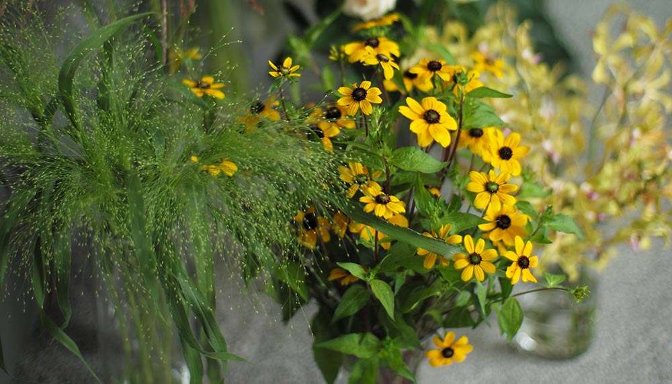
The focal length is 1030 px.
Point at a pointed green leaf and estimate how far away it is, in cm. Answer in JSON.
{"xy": [486, 93], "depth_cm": 86.7}
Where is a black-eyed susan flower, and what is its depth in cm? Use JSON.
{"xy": [429, 120], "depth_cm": 84.2}
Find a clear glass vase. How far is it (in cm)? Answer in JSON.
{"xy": [558, 320], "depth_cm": 129.0}
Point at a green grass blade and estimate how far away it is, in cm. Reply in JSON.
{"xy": [80, 56], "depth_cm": 82.0}
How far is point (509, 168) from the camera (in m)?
0.86
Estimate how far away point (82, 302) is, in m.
0.94
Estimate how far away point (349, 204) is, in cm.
85.2
